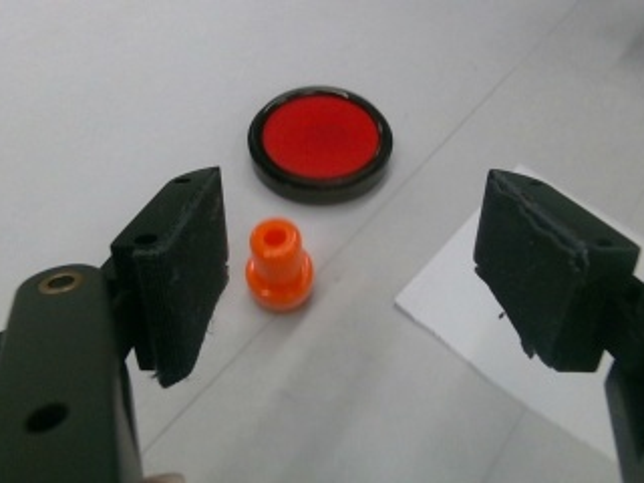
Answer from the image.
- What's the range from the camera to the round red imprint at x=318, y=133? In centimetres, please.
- 20.9 centimetres
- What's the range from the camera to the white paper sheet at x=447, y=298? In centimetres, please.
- 17.7 centimetres
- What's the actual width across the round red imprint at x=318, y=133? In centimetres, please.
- 5.5 centimetres
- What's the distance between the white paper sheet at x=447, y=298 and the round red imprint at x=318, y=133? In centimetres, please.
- 9.7 centimetres
